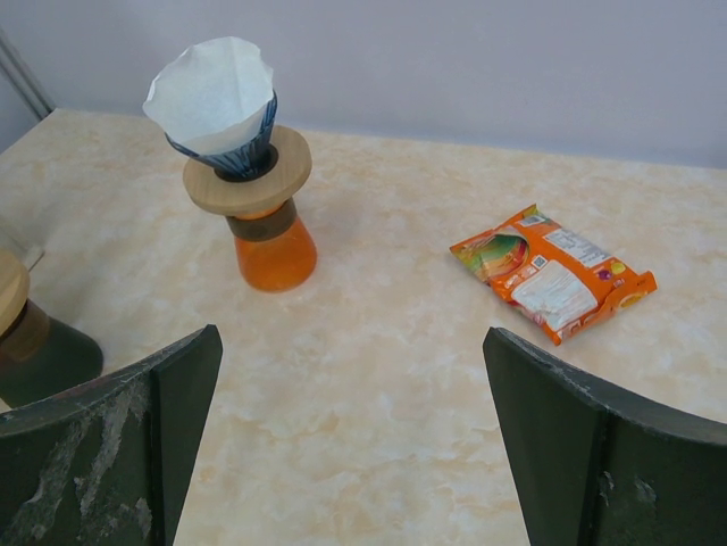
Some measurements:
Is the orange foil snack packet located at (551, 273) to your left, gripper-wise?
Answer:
no
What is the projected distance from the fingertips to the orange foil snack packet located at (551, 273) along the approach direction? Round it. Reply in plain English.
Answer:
Along the gripper's pointing direction, the orange foil snack packet located at (551, 273) lies ahead of the fingertips by 8 inches.
